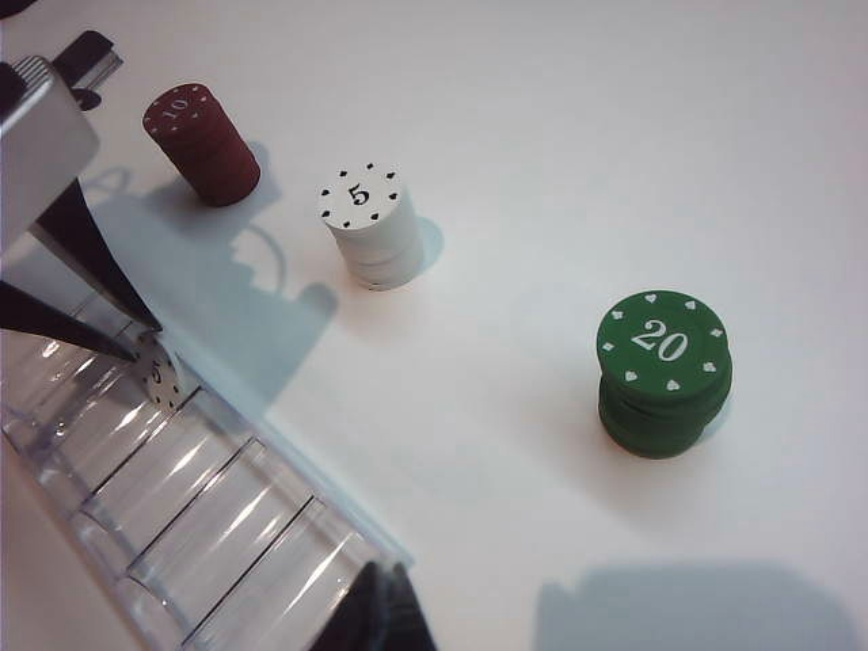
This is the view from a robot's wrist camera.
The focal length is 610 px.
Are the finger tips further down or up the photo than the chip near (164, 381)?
Down.
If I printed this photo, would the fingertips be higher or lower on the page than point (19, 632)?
Higher.
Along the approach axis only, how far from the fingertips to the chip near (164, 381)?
16.5 centimeters.
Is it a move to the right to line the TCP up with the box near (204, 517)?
No.
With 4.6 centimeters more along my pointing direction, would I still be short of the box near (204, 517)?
Yes.
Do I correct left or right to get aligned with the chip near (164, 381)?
Left.
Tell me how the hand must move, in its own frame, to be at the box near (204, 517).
9.3 centimeters left, then 12.3 centimeters down, then 11.4 centimeters forward.
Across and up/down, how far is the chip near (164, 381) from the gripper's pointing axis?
12.2 centimeters left, then 9.0 centimeters down.
